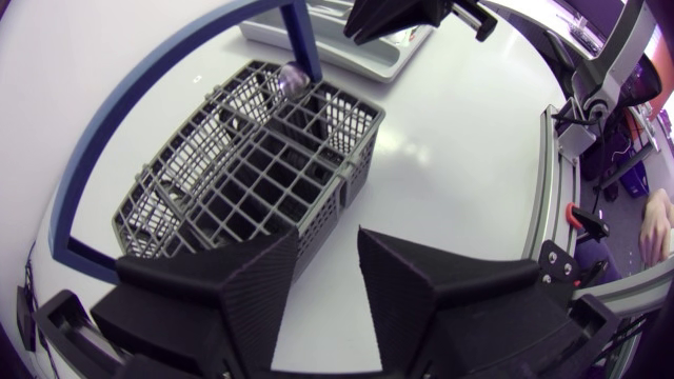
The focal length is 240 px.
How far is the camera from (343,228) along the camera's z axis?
0.845 ft

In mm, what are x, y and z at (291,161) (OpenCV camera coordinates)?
(-25, -7, 167)

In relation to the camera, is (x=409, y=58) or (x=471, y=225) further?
(x=409, y=58)

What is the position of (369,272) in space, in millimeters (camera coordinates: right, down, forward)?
(17, 40, 88)

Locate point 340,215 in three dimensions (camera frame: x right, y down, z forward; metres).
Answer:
(0.015, 0.048, 0.261)

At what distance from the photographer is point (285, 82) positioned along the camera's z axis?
0.17 metres

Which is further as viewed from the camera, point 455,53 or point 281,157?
point 455,53

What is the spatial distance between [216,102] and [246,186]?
9.2 centimetres

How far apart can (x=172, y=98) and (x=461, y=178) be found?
510mm

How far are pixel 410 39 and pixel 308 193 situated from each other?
0.42m

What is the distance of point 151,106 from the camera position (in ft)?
1.24

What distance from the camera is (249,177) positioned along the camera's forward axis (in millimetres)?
162

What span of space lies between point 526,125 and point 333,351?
0.45 m

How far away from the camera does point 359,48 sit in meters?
0.38

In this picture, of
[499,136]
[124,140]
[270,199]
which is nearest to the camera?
[270,199]

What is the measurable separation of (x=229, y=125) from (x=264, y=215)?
80 mm

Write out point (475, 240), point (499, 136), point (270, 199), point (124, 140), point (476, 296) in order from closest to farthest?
point (476, 296) < point (270, 199) < point (475, 240) < point (499, 136) < point (124, 140)

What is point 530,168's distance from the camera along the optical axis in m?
0.27

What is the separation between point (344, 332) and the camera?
207 mm

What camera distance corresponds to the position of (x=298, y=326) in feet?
0.69

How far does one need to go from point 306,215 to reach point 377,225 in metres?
0.14

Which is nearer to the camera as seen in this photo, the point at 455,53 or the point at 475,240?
the point at 475,240

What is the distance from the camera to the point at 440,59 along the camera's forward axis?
380 mm
